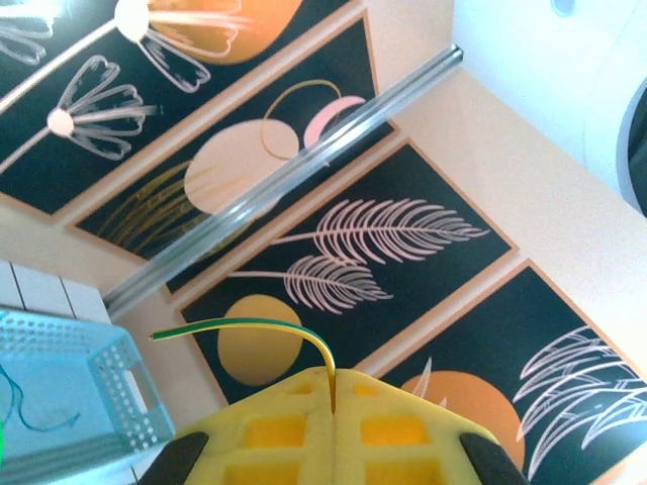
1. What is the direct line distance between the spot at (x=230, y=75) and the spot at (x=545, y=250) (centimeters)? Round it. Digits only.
62
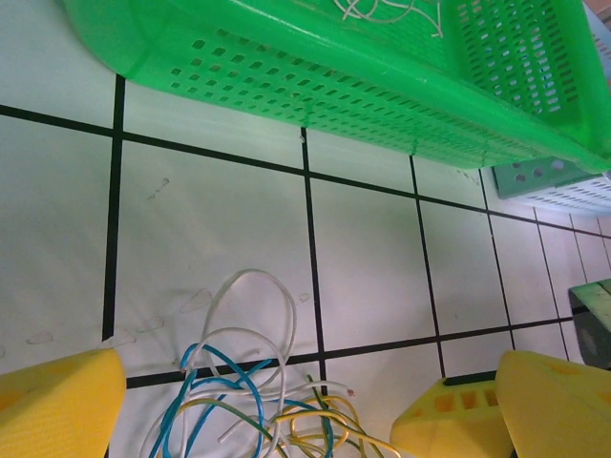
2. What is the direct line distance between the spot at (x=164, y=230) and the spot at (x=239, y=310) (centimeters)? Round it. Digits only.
5
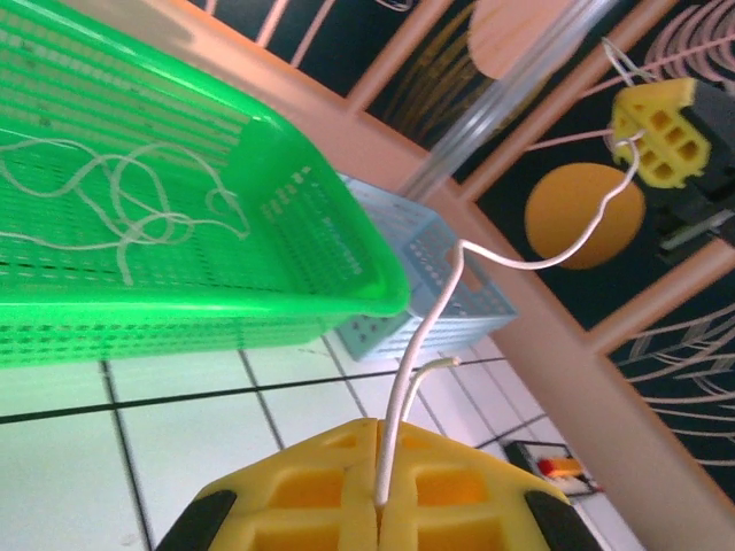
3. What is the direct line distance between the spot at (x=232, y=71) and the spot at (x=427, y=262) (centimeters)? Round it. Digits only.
38
